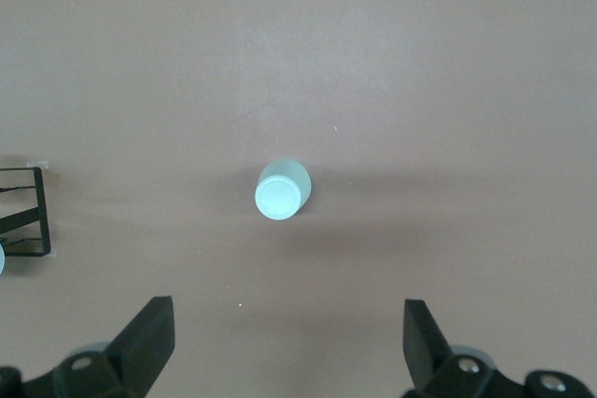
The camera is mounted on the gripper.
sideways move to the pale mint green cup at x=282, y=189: 3 centimeters to the left
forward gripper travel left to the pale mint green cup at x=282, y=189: 31 centimeters
